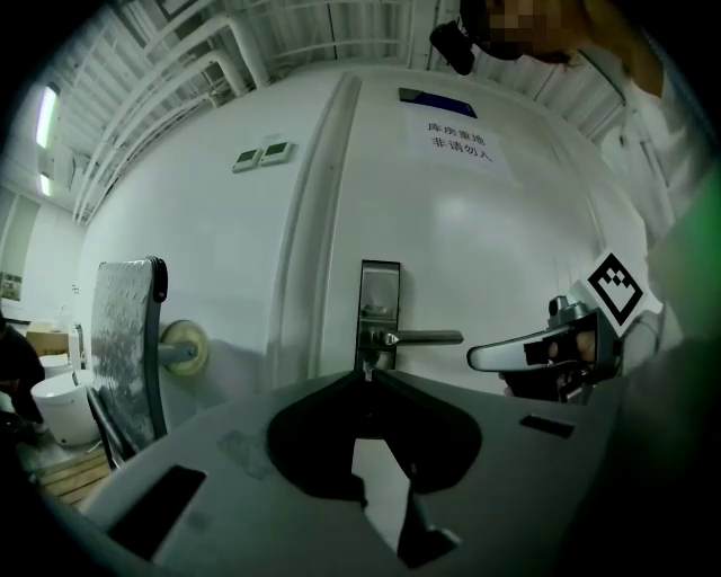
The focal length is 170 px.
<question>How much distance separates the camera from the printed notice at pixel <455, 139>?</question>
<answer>In this image, the depth of the printed notice at pixel <455, 139> is roughly 35.0 centimetres.</answer>
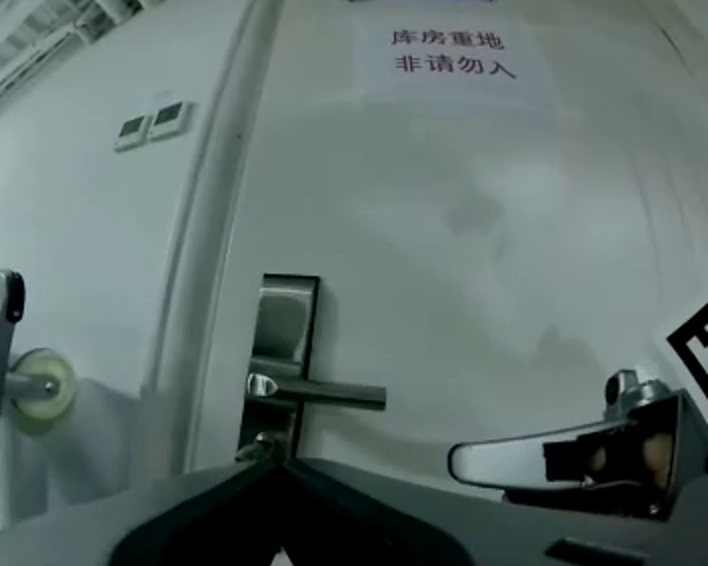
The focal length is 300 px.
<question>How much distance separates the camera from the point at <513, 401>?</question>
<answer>In this image, the depth of the point at <513, 401> is roughly 29.6 centimetres.</answer>
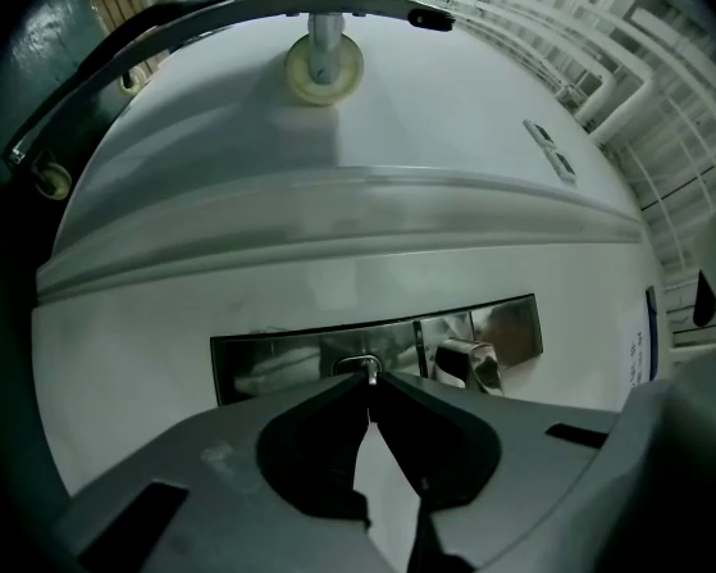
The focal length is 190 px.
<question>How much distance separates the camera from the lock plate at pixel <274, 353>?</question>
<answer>In this image, the depth of the lock plate at pixel <274, 353> is roughly 14.1 centimetres.</answer>
